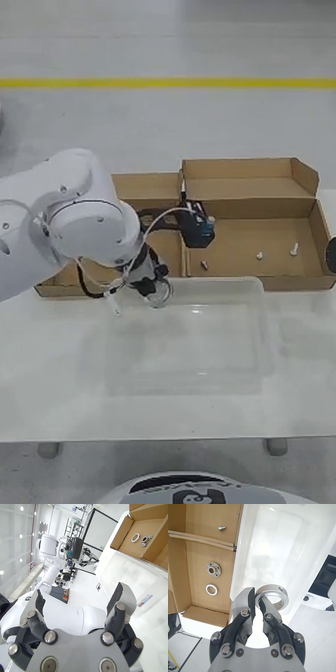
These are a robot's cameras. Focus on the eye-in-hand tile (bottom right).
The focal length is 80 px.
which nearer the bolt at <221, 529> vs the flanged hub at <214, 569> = bolt
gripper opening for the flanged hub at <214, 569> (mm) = 59
